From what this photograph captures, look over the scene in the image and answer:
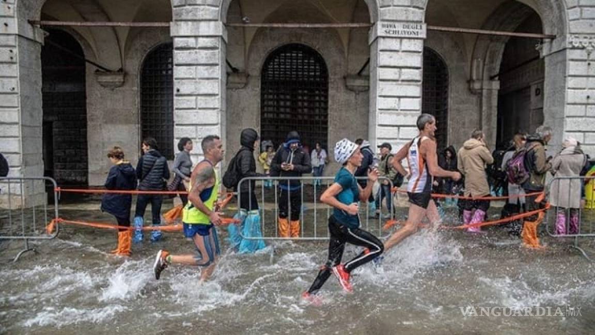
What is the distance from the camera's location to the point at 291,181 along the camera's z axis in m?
7.21

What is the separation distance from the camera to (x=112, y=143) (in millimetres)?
15781

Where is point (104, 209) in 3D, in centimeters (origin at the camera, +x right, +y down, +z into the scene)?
(-309, 66, 682)

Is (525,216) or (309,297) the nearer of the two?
(309,297)

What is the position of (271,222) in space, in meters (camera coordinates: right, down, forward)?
(-0.56, 1.19, 9.34)

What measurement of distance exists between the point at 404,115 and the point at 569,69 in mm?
4359

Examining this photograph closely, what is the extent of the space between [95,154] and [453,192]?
41.1 feet

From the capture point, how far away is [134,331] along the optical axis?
13.6 ft

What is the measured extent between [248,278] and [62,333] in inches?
88.3

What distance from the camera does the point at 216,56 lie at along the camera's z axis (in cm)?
1047

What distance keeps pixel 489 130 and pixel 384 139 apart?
751cm

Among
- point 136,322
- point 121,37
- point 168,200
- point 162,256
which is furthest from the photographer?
point 121,37

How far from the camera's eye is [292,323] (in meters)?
4.30

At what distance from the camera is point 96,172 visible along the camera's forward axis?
15.8 m

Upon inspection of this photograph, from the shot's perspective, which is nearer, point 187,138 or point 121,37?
point 187,138

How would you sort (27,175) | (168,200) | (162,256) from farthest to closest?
(168,200), (27,175), (162,256)

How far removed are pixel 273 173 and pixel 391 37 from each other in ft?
17.6

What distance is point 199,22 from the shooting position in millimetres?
10414

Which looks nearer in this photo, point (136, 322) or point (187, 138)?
point (136, 322)

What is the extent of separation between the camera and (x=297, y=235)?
7.38 meters

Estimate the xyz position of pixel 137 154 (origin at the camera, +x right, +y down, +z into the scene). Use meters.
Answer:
(-5.91, -0.49, 15.78)

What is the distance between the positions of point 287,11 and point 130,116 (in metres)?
6.90

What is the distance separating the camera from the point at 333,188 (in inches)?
178
